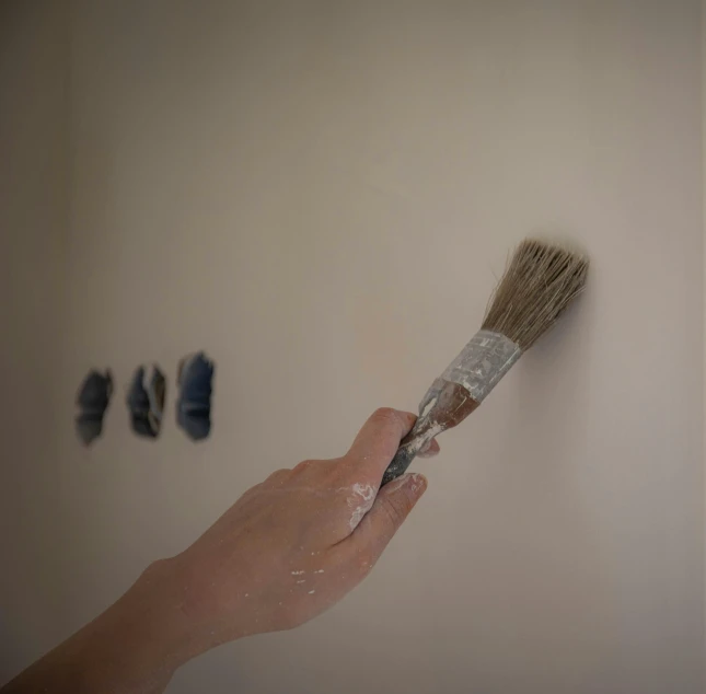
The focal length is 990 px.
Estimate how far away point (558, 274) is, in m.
0.526
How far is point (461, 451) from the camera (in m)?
0.585
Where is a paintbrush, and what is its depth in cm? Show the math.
Pixel: (498, 339)
Endpoints: (384, 482), (568, 250)
Apparent size = √((568 − 384)² + (482 − 250)²) = 296 px
Real size ≈ 15.6 cm
Depth = focal length × real size / apparent size = 990 × 15.6 / 296 = 52.2 cm
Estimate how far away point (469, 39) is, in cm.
57.6
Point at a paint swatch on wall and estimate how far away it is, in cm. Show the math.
Pixel: (195, 395)
Endpoints: (194, 440), (196, 353)
Apparent size = √((196 − 194)² + (440 − 353)²) = 87 px
Real size ≈ 6.4 cm
Depth = focal length × real size / apparent size = 990 × 6.4 / 87 = 72.8 cm
